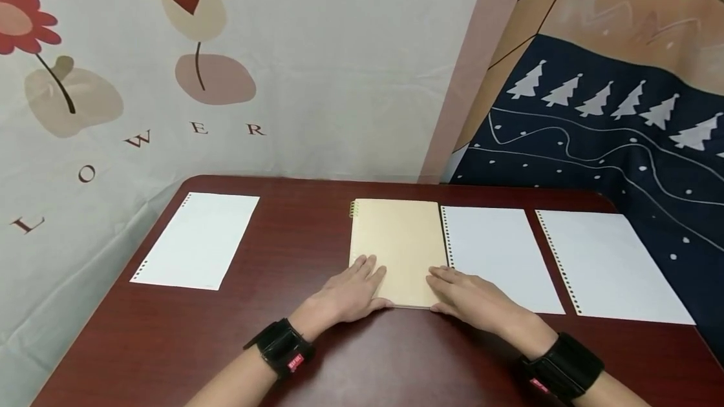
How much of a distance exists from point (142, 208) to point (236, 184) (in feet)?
0.69

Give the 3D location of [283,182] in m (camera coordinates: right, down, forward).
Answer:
(-0.200, -0.059, 0.752)

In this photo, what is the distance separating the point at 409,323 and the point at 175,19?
65.1 centimetres

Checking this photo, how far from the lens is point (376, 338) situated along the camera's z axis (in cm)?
48.2

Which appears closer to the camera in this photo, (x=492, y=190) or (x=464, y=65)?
(x=464, y=65)

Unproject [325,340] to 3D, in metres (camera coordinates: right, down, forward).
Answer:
(-0.058, 0.244, 0.478)

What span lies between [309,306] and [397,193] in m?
0.39

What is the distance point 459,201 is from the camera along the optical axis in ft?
2.24

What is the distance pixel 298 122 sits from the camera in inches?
24.05

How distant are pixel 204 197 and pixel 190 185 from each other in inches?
2.75

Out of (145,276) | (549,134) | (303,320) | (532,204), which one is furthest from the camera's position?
(532,204)

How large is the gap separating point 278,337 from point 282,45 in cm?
48.6

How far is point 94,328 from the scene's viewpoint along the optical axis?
489 mm

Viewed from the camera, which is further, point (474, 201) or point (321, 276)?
point (474, 201)

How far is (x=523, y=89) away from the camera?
54.5 centimetres

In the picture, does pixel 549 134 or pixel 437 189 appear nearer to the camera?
pixel 549 134

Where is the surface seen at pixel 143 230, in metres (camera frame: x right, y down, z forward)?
(-0.490, 0.067, 0.648)

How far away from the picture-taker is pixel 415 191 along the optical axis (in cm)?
71.8

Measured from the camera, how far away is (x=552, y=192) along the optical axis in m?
0.72

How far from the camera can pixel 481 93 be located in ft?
1.80

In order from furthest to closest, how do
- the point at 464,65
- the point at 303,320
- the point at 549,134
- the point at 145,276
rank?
the point at 549,134, the point at 145,276, the point at 464,65, the point at 303,320

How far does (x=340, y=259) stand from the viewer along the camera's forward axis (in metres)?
0.57

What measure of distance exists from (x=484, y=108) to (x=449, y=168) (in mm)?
169
